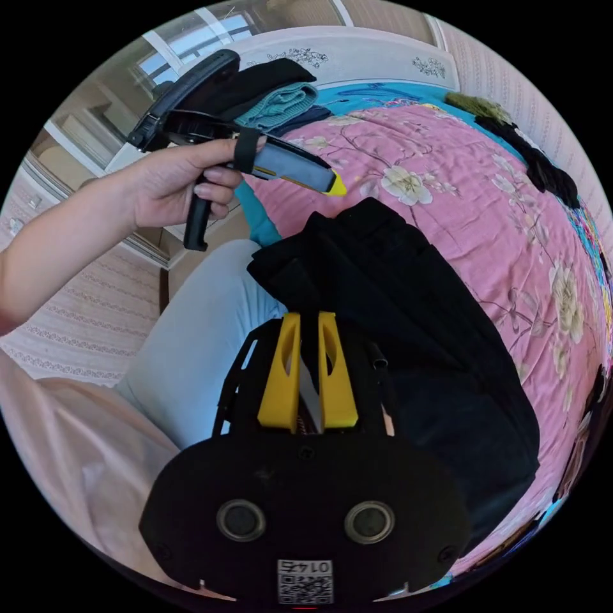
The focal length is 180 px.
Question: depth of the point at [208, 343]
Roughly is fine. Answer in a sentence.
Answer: It's roughly 22 cm from the lens.

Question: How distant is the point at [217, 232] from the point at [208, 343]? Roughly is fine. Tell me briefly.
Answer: roughly 127 cm

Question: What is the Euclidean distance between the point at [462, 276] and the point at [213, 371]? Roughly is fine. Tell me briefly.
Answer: About 35 cm, straight-line.

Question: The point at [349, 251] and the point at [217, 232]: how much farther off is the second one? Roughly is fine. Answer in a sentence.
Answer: That's about 98 cm.

